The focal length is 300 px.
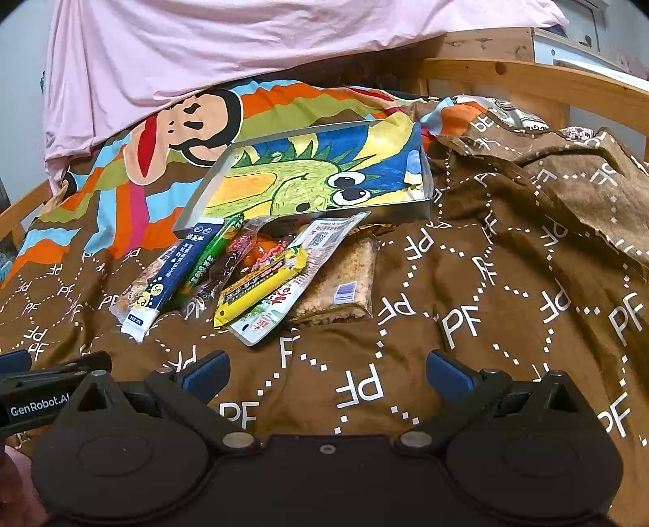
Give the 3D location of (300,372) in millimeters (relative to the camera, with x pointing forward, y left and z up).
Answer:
(207, 20, -66)

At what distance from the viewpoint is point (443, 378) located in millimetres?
107

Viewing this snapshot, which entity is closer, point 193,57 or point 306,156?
point 306,156

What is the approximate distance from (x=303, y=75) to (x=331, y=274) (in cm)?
65.6

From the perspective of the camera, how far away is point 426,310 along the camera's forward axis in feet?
0.72

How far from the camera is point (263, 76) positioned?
61.6cm

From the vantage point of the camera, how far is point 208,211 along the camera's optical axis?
466mm

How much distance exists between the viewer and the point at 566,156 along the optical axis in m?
0.20

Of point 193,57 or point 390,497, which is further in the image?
point 193,57

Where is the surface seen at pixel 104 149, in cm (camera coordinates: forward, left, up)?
(60.6, 61.3, 35.6)

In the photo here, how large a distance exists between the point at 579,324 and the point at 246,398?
0.832 ft

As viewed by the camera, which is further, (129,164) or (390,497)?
(129,164)

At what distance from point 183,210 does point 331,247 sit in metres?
0.29

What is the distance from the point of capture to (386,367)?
0.656 feet

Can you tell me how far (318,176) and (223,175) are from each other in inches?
7.80

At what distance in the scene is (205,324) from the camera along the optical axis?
0.28 meters

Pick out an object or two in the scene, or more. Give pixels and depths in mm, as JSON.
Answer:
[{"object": "white pouch", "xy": [314, 243], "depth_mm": 309}, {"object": "yellow bar", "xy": [264, 286], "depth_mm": 262}, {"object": "shallow grey tray", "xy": [422, 213], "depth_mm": 319}, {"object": "grain bar", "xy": [345, 284], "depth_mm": 240}, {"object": "blue sachet", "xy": [175, 272], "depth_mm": 309}]

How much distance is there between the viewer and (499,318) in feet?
0.63
